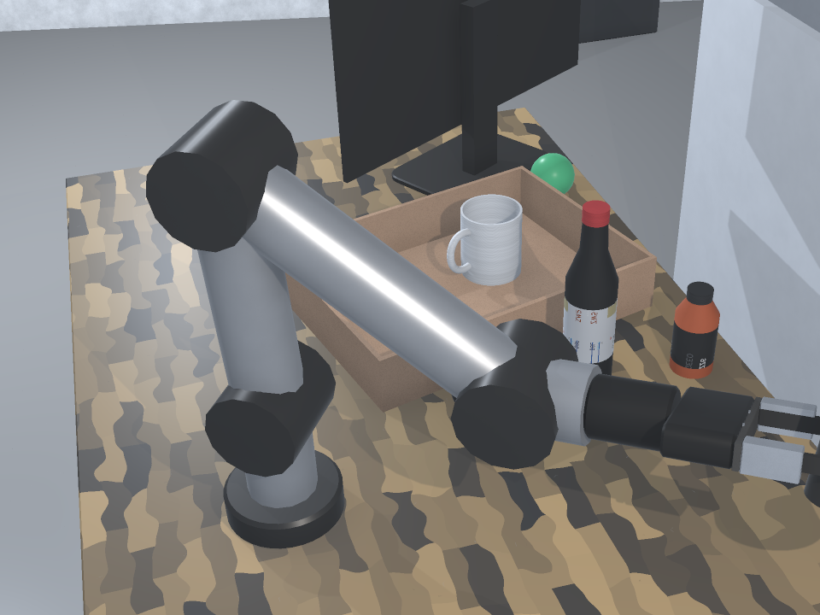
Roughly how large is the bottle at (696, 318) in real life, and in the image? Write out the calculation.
Actual size ~ 11.8 cm
Edges: (689, 377), (701, 282)
Size in the image = sqrt((701 - 689)**2 + (377 - 282)**2) = 96 px
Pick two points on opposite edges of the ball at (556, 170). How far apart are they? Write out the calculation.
Actual size ~ 6.2 cm
Edges: (538, 158), (573, 181)
Size in the image = sqrt((573 - 538)**2 + (181 - 158)**2) = 42 px
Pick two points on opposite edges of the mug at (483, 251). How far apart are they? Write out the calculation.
Actual size ~ 12.4 cm
Edges: (483, 284), (485, 195)
Size in the image = sqrt((485 - 483)**2 + (284 - 195)**2) = 89 px
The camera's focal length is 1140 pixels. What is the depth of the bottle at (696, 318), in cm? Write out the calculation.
Distance = focal length * actual size / size in the image = 1140 * 11.8 / 96 = 140.1 cm
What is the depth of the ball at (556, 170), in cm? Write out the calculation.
Distance = focal length * actual size / size in the image = 1140 * 6.2 / 42 = 168.3 cm
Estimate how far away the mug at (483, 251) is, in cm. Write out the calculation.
Distance = focal length * actual size / size in the image = 1140 * 12.4 / 89 = 158.8 cm
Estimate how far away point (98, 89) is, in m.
3.863
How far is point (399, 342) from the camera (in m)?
0.993
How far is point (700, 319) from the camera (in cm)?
130.6
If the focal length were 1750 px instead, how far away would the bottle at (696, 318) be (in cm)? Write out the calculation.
Distance = focal length * actual size / size in the image = 1750 * 11.8 / 96 = 215.1 cm
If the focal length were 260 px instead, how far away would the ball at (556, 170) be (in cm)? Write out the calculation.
Distance = focal length * actual size / size in the image = 260 * 6.2 / 42 = 38.4 cm
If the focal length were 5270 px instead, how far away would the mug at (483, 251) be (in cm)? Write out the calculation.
Distance = focal length * actual size / size in the image = 5270 * 12.4 / 89 = 734.2 cm
